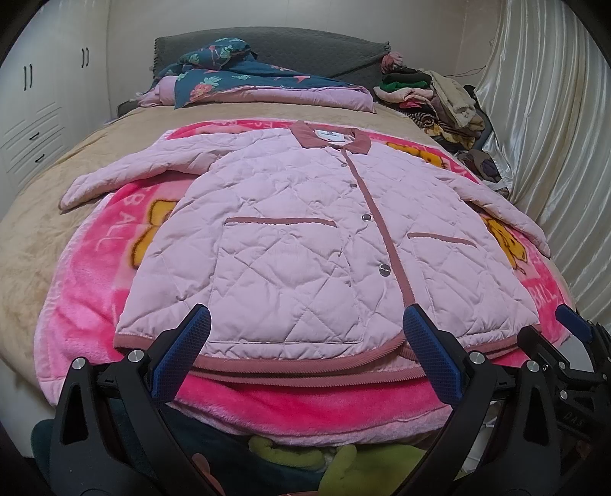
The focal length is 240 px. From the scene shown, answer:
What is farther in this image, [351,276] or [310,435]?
[351,276]

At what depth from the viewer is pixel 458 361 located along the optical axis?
62mm

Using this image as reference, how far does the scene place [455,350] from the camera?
0.068 meters

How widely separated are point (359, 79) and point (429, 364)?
2287 mm

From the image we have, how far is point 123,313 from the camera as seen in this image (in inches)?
6.64

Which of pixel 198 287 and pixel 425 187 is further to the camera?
pixel 425 187

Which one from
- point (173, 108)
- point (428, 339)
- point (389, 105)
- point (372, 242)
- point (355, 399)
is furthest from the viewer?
point (389, 105)

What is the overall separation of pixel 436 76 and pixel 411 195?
74.59 inches

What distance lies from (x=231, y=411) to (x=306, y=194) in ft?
1.014

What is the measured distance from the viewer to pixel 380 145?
0.632m

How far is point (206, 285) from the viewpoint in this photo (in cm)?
22.5

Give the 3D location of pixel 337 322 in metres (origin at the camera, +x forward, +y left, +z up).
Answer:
(0.211, -0.030, -0.075)

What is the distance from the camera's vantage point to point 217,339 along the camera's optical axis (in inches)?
7.42

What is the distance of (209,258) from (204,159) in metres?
0.276

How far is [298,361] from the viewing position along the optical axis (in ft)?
0.614

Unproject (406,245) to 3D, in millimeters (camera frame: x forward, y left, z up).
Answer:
(297, -135, -4)

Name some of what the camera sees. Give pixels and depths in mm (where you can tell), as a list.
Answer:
- curtain (554, 134)
- dark floral quilt (244, 80): 1111 mm
- bright pink blanket (84, 275)
- pale pink quilted jacket (306, 244): 271 mm

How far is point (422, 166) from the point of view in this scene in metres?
0.547
